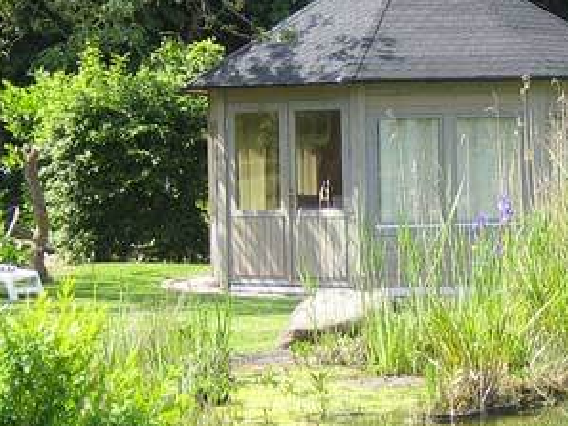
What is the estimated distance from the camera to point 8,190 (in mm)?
24353

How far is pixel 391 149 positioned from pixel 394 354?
537 cm

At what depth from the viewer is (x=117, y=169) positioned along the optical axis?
61.0ft

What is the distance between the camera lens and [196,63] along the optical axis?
1950 cm

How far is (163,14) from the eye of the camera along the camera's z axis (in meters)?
24.5

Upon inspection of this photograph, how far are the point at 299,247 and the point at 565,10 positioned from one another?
47.0 ft

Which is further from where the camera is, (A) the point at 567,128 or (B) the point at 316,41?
(B) the point at 316,41

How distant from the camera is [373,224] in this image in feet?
46.2

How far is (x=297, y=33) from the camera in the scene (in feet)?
51.6

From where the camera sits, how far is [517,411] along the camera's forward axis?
830 centimetres

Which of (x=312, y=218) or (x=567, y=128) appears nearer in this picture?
(x=567, y=128)

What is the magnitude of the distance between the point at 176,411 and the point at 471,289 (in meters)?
5.17

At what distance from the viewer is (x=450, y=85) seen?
46.8ft

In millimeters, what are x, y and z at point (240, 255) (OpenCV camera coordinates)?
(-445, 430, 15465)

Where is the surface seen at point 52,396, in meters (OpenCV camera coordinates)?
(-0.48, 0.38, 3.17)

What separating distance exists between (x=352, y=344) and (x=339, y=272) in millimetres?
4838

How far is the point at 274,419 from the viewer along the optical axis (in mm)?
8115

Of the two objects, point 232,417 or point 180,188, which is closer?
point 232,417

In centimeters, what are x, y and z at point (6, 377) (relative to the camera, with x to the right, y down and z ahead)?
(-56, 33, 309)

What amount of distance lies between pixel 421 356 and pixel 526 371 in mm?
662

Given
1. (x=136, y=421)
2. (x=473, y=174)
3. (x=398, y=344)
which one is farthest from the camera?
(x=473, y=174)

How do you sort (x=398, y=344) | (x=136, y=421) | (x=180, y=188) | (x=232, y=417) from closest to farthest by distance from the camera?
1. (x=136, y=421)
2. (x=232, y=417)
3. (x=398, y=344)
4. (x=180, y=188)

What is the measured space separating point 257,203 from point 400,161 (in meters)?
1.89
